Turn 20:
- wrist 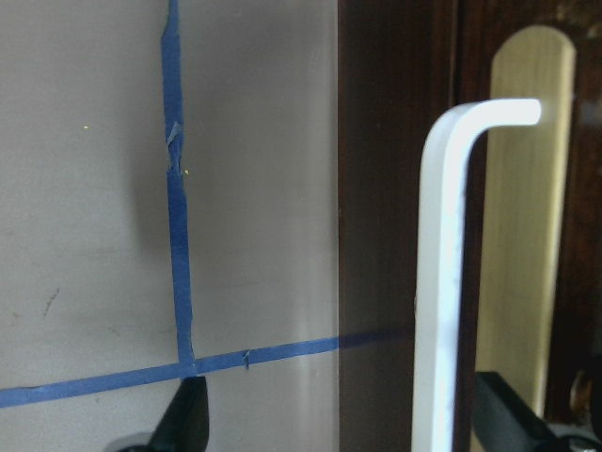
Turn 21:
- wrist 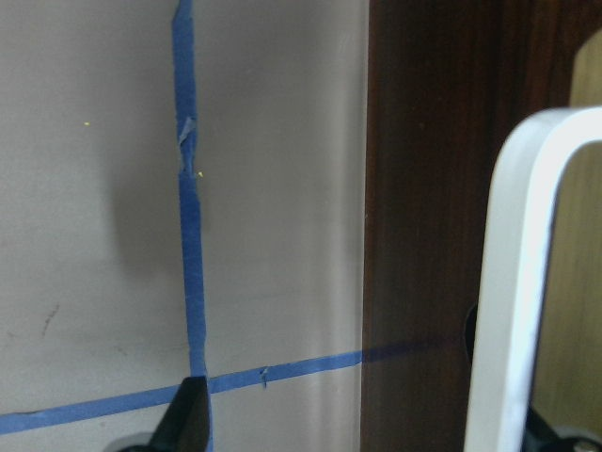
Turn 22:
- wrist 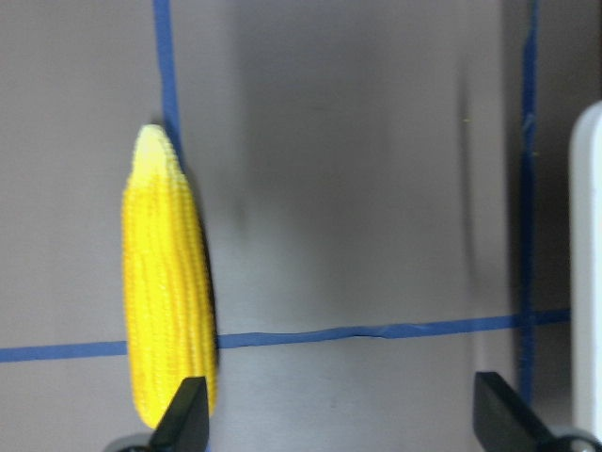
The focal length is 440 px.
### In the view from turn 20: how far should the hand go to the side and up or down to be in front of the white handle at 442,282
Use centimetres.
right: 2.9 cm and up: 4.4 cm

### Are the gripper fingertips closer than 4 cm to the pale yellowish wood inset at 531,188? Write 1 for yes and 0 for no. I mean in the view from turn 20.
0

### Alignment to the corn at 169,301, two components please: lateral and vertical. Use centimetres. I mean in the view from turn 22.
left: 9.3 cm and up: 0.2 cm

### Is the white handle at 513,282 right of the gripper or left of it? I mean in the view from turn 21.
right

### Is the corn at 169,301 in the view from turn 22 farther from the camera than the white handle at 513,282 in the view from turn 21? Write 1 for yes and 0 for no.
1

